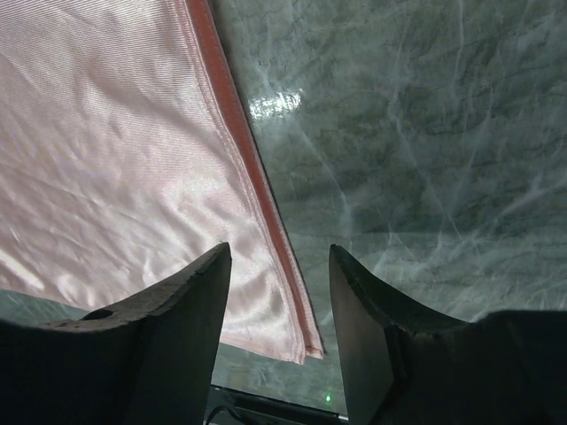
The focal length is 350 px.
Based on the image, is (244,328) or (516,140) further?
(244,328)

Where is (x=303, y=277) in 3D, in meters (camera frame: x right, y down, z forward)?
(0.007, 0.037, 0.192)

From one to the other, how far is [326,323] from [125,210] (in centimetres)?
14.0

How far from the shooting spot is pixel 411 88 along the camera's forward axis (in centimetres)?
11.0

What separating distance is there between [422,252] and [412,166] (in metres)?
0.045

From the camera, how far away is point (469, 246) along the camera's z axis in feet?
0.466

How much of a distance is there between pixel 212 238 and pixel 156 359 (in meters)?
0.128

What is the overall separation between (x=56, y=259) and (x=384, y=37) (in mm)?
306

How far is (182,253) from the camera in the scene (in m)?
0.218

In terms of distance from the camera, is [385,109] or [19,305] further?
[19,305]

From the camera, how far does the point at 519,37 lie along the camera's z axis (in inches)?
3.64

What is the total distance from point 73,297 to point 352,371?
0.324m

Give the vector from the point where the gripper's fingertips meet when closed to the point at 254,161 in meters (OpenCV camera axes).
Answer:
(-0.010, -0.040, 0.001)

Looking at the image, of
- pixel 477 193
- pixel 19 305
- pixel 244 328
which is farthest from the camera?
pixel 19 305

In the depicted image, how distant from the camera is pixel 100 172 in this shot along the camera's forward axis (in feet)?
0.629

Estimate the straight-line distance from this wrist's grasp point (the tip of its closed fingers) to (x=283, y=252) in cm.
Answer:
3.5

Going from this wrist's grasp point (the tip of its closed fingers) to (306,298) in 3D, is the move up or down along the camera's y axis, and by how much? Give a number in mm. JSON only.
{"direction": "down", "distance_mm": 33}

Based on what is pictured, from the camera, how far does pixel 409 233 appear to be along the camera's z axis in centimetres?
14.8

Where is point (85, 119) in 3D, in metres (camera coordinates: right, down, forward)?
(-0.100, -0.044, 0.168)

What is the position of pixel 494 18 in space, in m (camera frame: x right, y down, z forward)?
(0.054, -0.051, 0.092)

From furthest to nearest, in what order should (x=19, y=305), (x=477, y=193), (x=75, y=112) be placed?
(x=19, y=305) > (x=75, y=112) > (x=477, y=193)

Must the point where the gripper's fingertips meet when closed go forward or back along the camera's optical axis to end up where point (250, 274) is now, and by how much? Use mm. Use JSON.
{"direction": "forward", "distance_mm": 58}

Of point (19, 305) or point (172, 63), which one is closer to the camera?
point (172, 63)

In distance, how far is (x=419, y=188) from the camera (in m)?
0.132

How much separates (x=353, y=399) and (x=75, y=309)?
36.2 cm

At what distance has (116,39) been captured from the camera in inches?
5.23

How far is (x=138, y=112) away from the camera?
154mm
